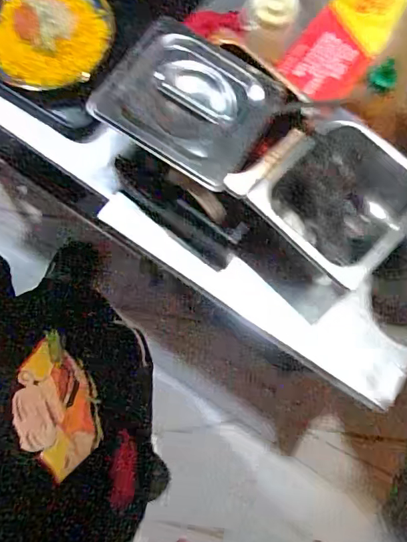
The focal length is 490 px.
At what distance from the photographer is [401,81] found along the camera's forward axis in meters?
0.569

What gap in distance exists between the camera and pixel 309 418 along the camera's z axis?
4.725 ft

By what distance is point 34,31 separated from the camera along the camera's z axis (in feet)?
2.434

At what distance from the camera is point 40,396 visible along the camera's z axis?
375 mm

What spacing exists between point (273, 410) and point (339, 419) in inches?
7.53

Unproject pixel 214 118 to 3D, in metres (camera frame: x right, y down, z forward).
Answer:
(0.013, -0.185, 0.586)

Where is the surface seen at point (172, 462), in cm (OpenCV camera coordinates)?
(-8.9, 55.8, 146.1)

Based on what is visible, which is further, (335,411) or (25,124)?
(335,411)

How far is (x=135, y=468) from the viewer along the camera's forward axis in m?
0.607

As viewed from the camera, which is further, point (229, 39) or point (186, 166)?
point (229, 39)

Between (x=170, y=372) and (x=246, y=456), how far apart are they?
330 mm

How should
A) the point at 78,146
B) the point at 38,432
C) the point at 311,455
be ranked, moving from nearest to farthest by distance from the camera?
1. the point at 38,432
2. the point at 78,146
3. the point at 311,455

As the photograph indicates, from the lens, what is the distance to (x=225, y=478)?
144.8 centimetres

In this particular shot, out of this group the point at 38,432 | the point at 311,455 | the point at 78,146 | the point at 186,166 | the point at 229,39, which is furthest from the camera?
the point at 311,455

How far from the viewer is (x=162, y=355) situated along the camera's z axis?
58.41 inches

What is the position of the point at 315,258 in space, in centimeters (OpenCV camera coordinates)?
(12.6, -1.5, 54.5)

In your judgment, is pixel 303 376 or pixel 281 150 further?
pixel 303 376

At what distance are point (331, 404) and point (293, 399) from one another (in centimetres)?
10.9

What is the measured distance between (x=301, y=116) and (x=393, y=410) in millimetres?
1075

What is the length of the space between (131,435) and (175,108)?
40.4 cm

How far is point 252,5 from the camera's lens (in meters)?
0.619

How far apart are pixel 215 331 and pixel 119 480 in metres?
0.864

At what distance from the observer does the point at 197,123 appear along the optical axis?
589 mm
